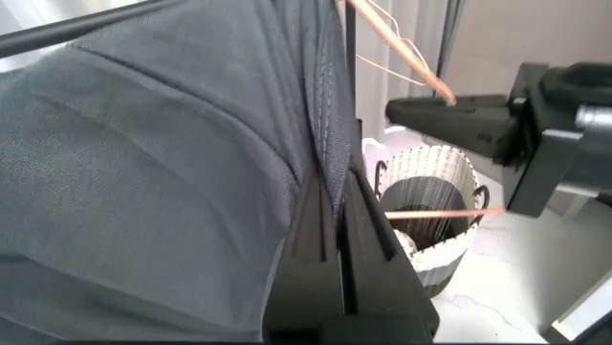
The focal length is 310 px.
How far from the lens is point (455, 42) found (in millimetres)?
1507

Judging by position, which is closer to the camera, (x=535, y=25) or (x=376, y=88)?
(x=535, y=25)

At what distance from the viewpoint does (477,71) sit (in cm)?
146.6

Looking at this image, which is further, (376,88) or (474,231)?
(376,88)

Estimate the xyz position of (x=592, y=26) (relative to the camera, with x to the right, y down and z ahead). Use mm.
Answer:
(1008, -518, 1081)

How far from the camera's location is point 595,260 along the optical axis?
3.974ft

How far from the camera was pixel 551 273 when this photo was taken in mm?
1193

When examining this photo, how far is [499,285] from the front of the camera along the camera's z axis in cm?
118.1

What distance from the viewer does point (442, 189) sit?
4.054 feet

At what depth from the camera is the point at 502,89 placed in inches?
55.02

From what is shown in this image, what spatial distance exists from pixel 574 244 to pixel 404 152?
0.846 metres

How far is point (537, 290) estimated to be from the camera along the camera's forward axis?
1.152 meters

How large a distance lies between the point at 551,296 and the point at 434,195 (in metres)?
0.537

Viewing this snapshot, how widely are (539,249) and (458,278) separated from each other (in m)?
0.382

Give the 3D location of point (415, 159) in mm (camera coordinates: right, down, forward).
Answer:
(414, -55, 1160)

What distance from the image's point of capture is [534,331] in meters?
1.056

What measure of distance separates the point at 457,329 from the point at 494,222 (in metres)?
0.545

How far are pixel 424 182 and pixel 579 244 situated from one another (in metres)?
0.698

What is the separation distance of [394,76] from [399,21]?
10.65 inches

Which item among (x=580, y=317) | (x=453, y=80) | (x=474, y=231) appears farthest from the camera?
(x=453, y=80)

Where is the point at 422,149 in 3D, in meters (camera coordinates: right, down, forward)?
(0.431, -0.092, 1.137)

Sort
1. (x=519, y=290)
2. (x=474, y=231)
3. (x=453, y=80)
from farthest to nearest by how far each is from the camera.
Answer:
(x=453, y=80) > (x=519, y=290) > (x=474, y=231)

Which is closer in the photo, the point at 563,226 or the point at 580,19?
the point at 580,19
